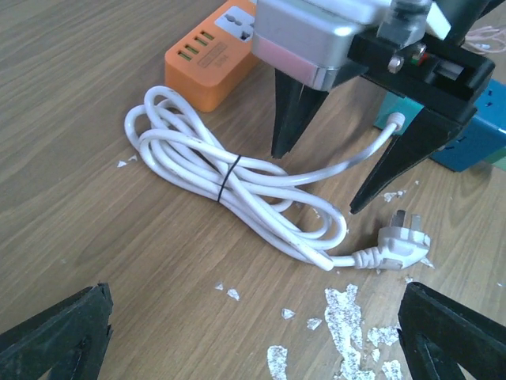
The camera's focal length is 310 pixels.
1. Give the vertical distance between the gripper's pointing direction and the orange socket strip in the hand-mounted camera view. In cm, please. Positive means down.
-6.2
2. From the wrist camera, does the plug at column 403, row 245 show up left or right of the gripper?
right
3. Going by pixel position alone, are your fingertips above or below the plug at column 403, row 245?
below
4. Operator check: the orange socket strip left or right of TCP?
left
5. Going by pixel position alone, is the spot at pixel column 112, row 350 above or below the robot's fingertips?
below
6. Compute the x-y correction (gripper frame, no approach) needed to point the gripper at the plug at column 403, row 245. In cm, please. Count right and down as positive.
[10.5, 5.3]
